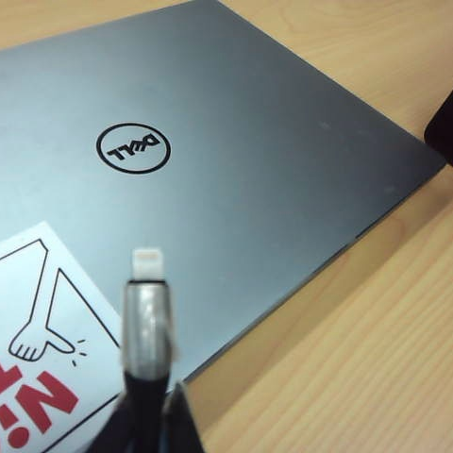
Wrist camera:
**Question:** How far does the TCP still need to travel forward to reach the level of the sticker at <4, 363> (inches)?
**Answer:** 1.9 inches

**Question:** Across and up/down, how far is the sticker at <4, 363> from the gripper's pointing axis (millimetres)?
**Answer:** 61 millimetres left and 41 millimetres down

